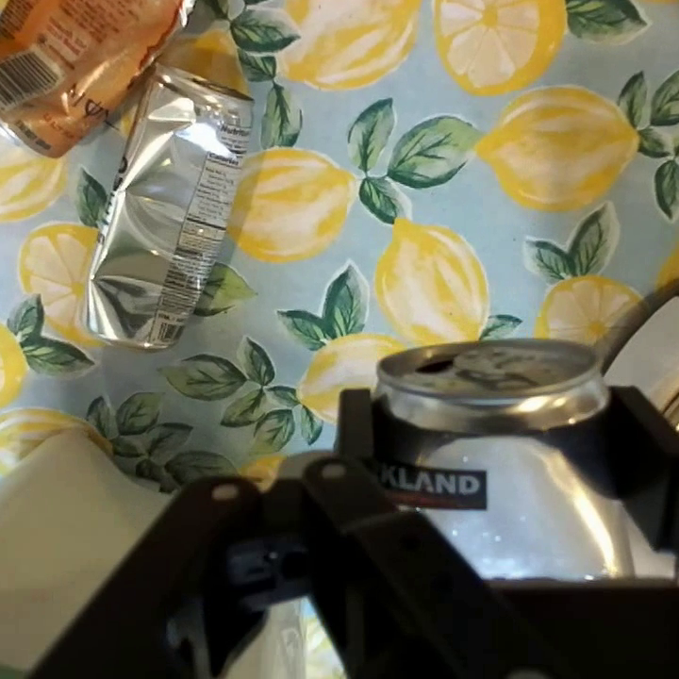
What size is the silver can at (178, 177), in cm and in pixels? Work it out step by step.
Real span: about 15.1 cm
Edge pixels: (126, 345), (208, 82)
Apparent span = sqrt((208 - 126)^2 + (345 - 82)^2) = 275 px
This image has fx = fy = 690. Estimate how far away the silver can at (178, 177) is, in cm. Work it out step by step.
Distance from the camera = focal length * real span / apparent span = 690 * 15.1 / 275 = 37.9 cm
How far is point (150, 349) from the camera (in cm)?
40.0
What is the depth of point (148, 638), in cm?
8.4
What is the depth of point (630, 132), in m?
0.40
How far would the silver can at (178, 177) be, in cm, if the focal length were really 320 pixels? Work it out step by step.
Distance from the camera = focal length * real span / apparent span = 320 * 15.1 / 275 = 17.6 cm
